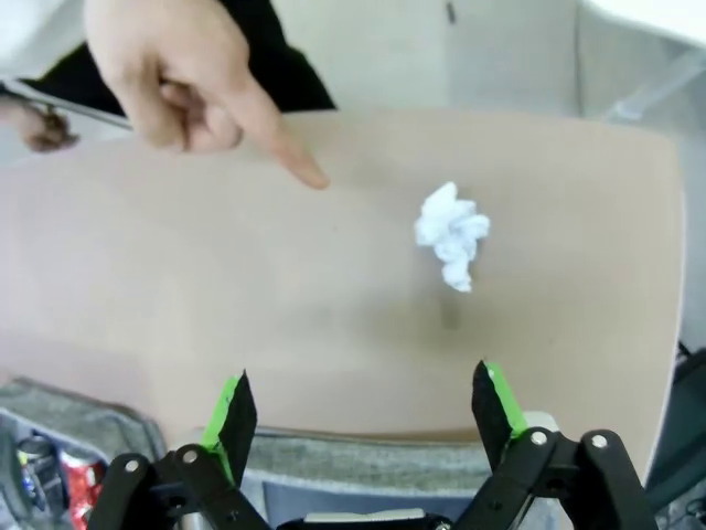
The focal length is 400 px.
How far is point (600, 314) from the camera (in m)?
0.281
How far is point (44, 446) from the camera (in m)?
0.380
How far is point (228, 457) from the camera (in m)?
0.108
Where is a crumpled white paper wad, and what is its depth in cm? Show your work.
Pixel: (451, 234)
Endpoints: (436, 254), (483, 214)
Span in pixels = √((483 − 436)² + (254 − 214)²) = 62 px
Physical span ≈ 4.6 cm
Distance = focal length × physical span ÷ span in pixels = 400 × 4.6 ÷ 62 = 29.7 cm
